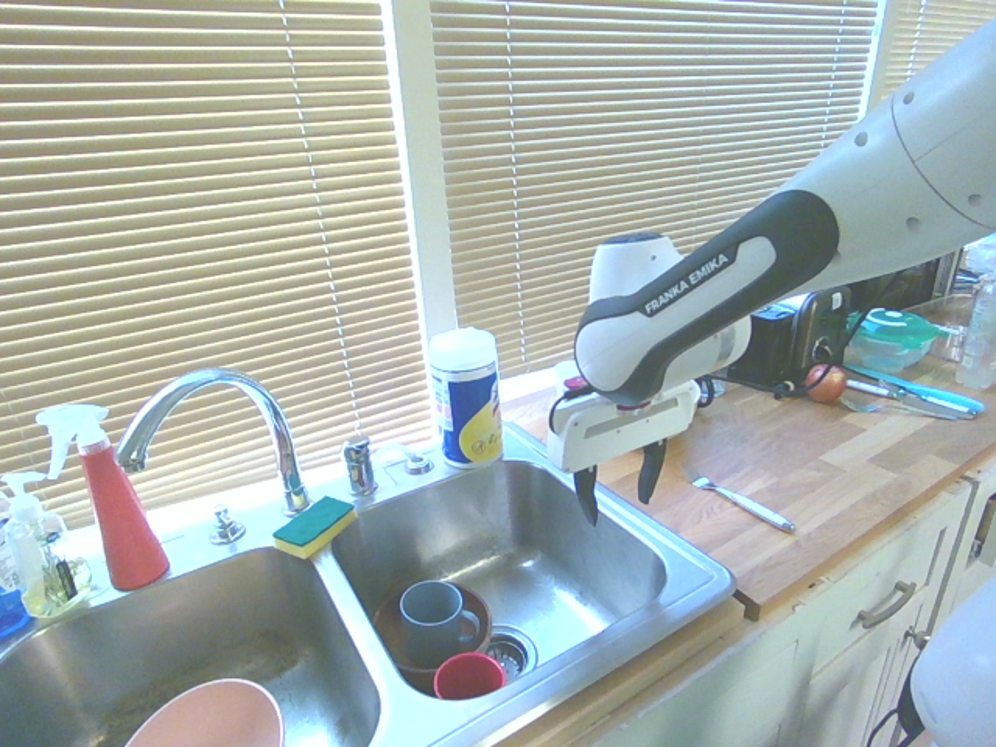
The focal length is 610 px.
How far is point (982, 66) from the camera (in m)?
0.333
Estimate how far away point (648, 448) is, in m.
0.770
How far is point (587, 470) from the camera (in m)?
0.719
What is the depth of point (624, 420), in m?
0.715
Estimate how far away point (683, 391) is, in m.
0.735
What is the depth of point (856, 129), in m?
0.401
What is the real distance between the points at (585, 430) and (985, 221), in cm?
40.6
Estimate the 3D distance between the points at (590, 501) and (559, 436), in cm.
11.2
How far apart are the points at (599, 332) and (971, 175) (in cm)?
27.2
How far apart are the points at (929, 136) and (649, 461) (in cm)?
48.9
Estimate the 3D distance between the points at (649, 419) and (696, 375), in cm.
16.5
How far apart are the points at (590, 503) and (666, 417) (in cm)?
13.9
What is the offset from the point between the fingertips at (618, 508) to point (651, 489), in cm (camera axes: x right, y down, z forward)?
4.2, -2.4, 0.1
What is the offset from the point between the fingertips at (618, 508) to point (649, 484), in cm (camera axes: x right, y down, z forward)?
3.9, -3.0, -0.3
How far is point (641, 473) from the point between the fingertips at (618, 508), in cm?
5.4
